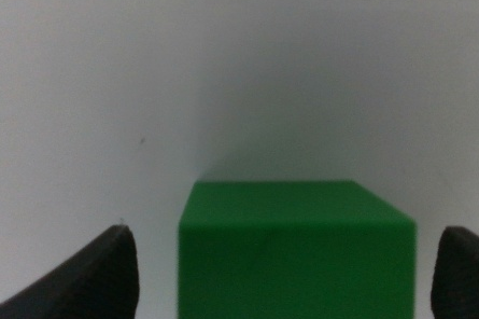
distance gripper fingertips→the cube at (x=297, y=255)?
0.6 cm away.

